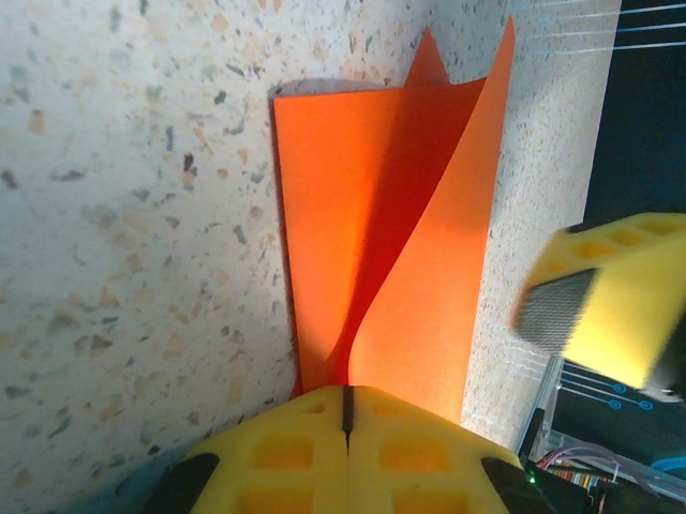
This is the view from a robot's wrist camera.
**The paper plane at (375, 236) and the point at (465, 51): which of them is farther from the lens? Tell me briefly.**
The point at (465, 51) is further.

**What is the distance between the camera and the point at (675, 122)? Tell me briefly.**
Maybe 49 centimetres.

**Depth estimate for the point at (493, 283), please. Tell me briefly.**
About 21 centimetres from the camera.

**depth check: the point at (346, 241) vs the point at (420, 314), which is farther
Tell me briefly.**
The point at (420, 314) lies farther out.

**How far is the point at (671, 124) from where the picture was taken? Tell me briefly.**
It's 49 centimetres away.

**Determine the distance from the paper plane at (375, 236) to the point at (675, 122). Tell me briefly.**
Approximately 58 centimetres.

